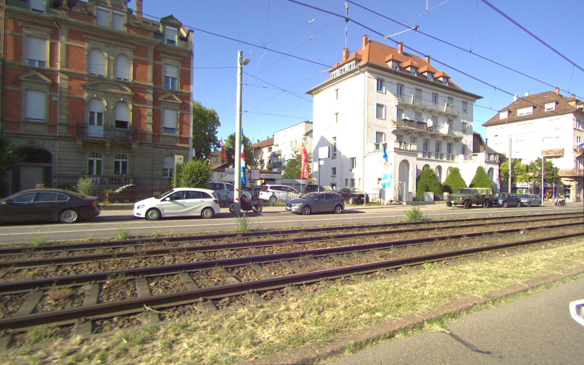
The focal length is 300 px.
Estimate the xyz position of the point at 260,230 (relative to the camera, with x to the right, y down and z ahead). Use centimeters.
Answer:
(-107, 139, 953)

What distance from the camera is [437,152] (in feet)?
145

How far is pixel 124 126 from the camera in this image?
28314mm

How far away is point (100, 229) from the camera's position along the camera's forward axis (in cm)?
1068

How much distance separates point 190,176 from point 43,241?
12962 mm

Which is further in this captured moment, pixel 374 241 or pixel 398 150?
pixel 398 150

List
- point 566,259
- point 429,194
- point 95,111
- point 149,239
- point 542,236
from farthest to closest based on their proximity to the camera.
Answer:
point 429,194 → point 95,111 → point 542,236 → point 149,239 → point 566,259

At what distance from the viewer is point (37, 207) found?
42.2 ft

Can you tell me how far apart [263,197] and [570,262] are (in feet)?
64.0

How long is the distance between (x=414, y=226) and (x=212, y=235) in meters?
7.09

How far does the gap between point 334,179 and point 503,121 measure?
45.2 metres

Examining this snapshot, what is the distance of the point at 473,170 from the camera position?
41987 mm

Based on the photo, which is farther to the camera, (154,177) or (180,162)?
(154,177)

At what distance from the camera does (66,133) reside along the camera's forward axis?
21727 millimetres

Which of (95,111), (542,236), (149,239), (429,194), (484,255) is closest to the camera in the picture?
(484,255)

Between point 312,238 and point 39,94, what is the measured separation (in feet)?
78.3

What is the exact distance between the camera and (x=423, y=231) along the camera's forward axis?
1057 cm

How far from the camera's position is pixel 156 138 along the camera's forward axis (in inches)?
984

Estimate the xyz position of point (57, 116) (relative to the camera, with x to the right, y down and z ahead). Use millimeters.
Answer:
(-17007, -4687, 21543)

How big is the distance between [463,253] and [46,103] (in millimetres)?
26982

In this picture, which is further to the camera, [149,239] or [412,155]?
[412,155]

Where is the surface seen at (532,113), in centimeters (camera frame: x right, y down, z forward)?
(4583, -1310, 5757)

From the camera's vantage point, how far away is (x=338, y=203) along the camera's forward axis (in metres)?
21.2
